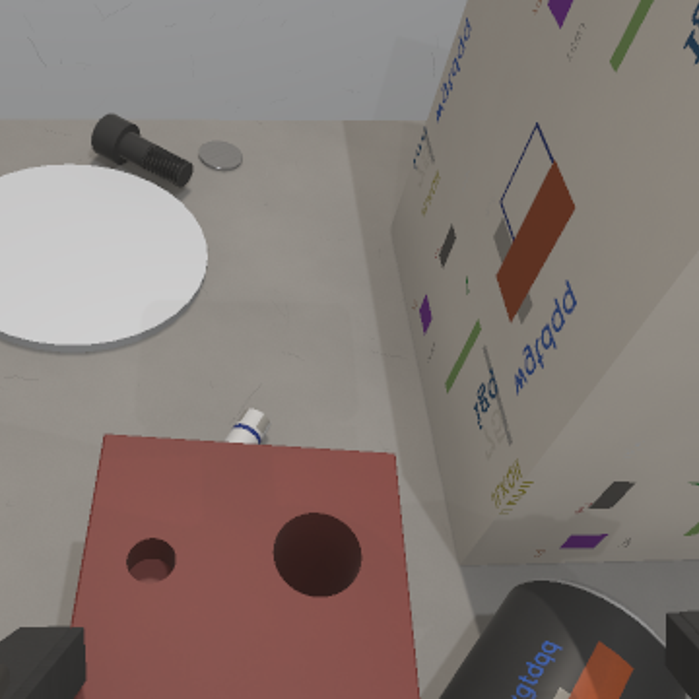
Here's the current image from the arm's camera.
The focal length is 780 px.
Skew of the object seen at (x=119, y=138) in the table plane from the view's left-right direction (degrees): 27 degrees
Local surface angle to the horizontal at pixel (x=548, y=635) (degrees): 34 degrees
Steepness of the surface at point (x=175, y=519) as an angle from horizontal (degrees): 0 degrees
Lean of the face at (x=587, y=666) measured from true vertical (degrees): 80 degrees
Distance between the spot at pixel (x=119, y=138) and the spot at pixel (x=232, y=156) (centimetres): 5cm
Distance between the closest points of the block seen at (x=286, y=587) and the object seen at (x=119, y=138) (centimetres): 16cm
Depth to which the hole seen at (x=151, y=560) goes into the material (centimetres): 1cm
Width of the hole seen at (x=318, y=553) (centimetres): 2cm
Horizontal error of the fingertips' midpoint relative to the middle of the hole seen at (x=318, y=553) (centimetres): 3cm
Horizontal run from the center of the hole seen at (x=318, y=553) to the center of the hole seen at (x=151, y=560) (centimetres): 3cm
